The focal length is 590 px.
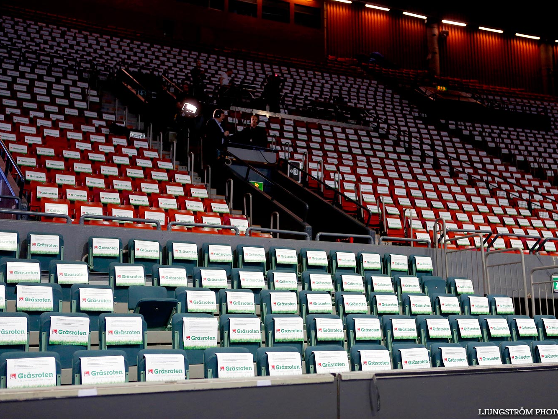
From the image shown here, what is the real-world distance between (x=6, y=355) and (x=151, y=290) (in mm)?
1928

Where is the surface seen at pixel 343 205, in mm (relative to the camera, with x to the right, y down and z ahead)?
(1120, -62, 10193)

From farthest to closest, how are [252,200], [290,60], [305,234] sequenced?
[290,60] > [252,200] > [305,234]

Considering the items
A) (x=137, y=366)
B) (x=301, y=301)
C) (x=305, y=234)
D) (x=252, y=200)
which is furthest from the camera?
(x=252, y=200)

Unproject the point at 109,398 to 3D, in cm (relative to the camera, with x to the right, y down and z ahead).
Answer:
(-83, 92, 288)

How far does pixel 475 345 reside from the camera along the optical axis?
5.19 metres

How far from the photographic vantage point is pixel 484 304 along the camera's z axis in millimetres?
6787

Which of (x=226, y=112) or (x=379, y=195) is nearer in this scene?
(x=379, y=195)

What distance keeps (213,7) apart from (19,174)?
15.1 m

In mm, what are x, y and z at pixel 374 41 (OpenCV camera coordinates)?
(3948, -6933, 24263)

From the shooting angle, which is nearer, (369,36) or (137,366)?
(137,366)

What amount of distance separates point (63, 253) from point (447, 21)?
2263cm

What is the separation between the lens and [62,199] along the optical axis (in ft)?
25.9

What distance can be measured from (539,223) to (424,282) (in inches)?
207

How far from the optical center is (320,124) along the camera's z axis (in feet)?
51.8

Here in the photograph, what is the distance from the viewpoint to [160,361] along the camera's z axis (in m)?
3.92

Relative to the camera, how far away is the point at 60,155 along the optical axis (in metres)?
9.30

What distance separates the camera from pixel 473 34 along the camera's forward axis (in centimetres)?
2545

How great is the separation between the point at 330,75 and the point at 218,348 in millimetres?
17843

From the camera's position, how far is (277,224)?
30.0 feet

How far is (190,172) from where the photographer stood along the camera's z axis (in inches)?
417

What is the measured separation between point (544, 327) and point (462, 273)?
1.65 m

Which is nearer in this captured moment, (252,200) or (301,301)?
(301,301)
